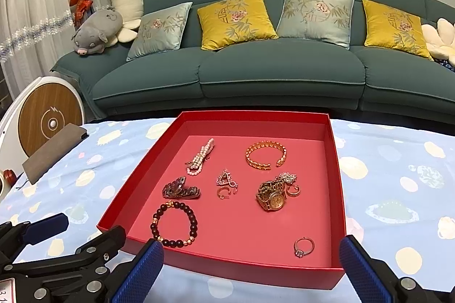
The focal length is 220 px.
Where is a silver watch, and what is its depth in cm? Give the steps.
Pixel: (180, 189)
Edge pixels: (181, 176), (181, 198)
Size in the image = 198 - 176 = 22 px
Real size: about 2.8 cm
Depth = focal length * real size / size in the image = 220 * 2.8 / 22 = 28.0 cm
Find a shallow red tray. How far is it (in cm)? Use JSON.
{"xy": [249, 270], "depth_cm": 16.8}
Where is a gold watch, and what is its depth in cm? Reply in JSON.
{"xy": [273, 197], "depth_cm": 24.3}
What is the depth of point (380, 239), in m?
0.205
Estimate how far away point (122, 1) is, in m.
1.140
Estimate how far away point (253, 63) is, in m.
0.828
